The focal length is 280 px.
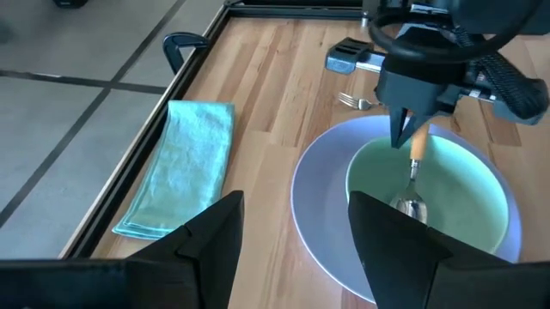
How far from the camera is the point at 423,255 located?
0.063m

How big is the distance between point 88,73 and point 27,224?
1.232 metres

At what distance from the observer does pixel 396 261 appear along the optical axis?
0.240 ft

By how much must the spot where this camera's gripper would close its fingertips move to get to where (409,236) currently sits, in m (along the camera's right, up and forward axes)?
(0.023, -0.001, -0.041)

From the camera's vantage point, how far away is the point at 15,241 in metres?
1.425

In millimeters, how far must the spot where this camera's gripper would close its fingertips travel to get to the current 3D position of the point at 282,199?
273

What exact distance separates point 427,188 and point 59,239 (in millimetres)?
1713

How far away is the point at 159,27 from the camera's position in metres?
2.410

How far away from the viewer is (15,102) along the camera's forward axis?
81.01 inches

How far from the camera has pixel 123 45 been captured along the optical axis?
7.588ft

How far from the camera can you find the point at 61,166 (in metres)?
1.663

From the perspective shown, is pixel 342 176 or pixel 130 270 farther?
pixel 342 176

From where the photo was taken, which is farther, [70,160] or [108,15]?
[108,15]

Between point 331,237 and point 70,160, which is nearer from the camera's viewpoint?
point 331,237

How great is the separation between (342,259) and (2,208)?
6.711 ft

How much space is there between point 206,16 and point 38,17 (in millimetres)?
1826

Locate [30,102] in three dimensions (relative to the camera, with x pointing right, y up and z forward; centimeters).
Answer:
(-182.8, 40.4, 203.9)

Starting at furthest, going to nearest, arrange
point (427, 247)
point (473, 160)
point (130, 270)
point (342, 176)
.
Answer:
1. point (342, 176)
2. point (473, 160)
3. point (427, 247)
4. point (130, 270)

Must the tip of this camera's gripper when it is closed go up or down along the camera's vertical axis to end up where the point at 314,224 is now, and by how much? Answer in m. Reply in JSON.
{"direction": "down", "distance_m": 0.062}

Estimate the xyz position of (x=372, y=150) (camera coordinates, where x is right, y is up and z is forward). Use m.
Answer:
(0.108, 0.007, 0.314)

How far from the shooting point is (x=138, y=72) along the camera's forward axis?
2.078 meters

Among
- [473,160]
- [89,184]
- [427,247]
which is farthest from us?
[89,184]

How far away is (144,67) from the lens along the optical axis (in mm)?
2103

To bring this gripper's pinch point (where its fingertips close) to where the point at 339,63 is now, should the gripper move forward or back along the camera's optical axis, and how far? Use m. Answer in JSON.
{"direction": "forward", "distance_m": 0.151}

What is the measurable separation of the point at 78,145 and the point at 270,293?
1.905 metres

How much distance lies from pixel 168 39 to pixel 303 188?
0.437 metres

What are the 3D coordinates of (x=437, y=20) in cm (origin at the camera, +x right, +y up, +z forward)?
(12.3, 10.5, 21.1)
